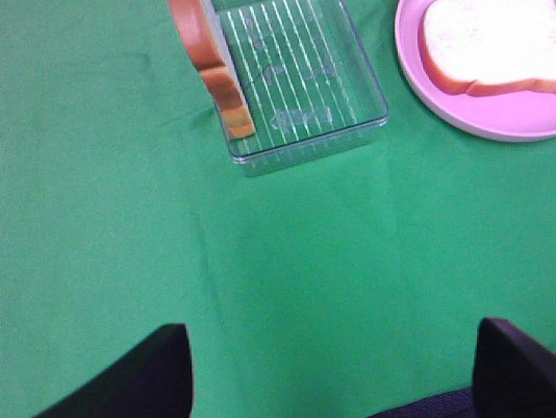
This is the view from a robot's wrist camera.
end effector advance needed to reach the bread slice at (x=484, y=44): 388 millimeters.
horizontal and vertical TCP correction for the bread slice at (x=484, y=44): Right: 144 millimeters, up: 57 millimeters.
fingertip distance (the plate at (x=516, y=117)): 403 millimeters.
